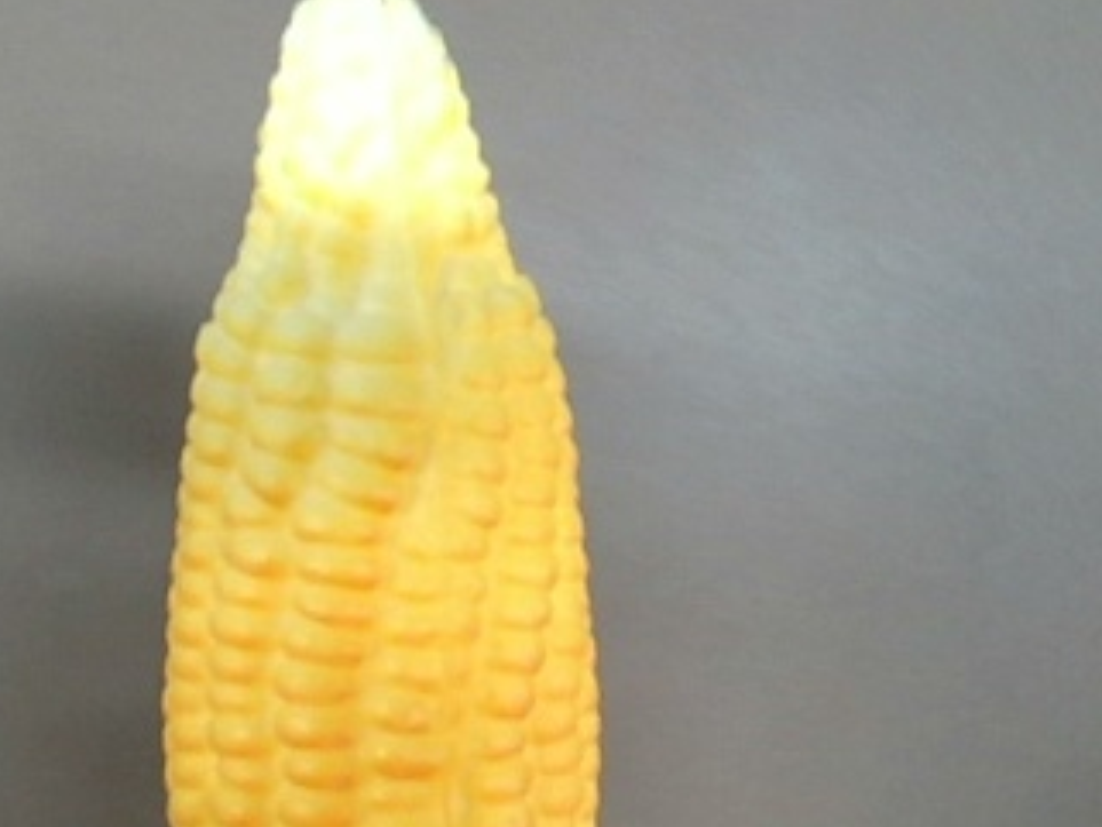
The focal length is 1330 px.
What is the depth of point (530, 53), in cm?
26.4
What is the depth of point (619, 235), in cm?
26.8
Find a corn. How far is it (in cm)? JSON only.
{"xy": [382, 698], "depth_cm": 12.4}
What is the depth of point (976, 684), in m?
0.281
